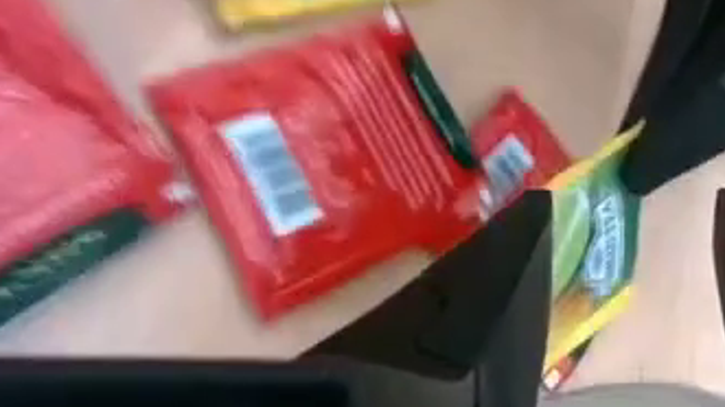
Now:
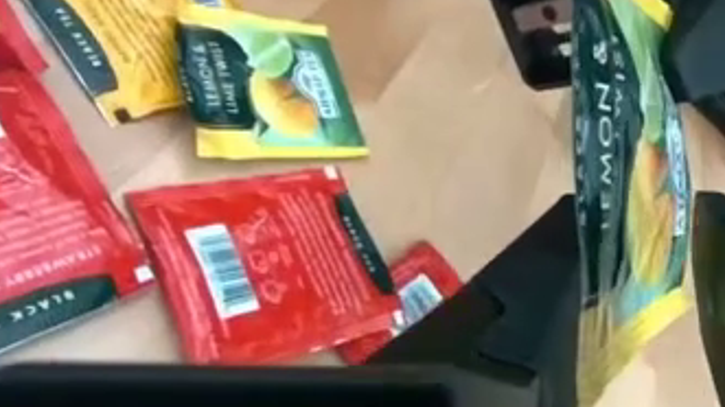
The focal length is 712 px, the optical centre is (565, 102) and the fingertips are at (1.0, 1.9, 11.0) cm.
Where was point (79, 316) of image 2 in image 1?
[111, 258]
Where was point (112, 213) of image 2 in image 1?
[129, 120]
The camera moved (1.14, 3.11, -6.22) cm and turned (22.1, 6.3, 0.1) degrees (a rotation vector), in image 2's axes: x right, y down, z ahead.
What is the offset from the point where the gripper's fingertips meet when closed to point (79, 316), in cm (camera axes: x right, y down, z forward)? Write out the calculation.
Same point in image 1: (111, 258)
Lens distortion: small
Corrected for the turn = (111, 258) rotated by (-22.1, -6.3, -0.1) degrees = (-115, 626)
Shift in y = 626 - 316 = 310 px
Pixels from centre = 626 - 102 = 524 px
Depth = (focal length * move down - pixels from centre * move ahead) / shift = (712 * 3.11 - 524 * (-6.22)) / 310 = (2214.32 - (-3259.28)) / 310 = 5473.6 / 310 = 17.7 cm
Right of the camera: about -12.3 cm
Down from the camera: about 5.4 cm
From the fingertips = (right, down, depth) - fingertips = (-12.3, 5.4, 17.7) - (1.0, 1.9, 11.0) = (-13.3, 3.5, 6.7) cm
Between the fingers? no
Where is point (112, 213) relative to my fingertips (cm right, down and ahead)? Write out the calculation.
Same point in image 1: (129, 120)
Lens distortion: small
Corrected for the turn = (129, 120) rotated by (-22.1, -6.3, -0.1) degrees = (-37, 428)
Shift in y = 428 - 213 = 215 px
Pixels from centre = 428 - 102 = 326 px
Depth = (focal length * move down - pixels from centre * move ahead) / shift = (712 * 3.11 - 326 * (-6.22)) / 215 = (2214.32 - (-2027.72)) / 215 = 4242.04 / 215 = 19.7 cm
Right of the camera: about -12.7 cm
Down from the camera: about 3.1 cm
From the fingertips = (right, down, depth) - fingertips = (-12.7, 3.1, 19.7) - (1.0, 1.9, 11.0) = (-13.7, 1.2, 8.7) cm
Between the fingers? no
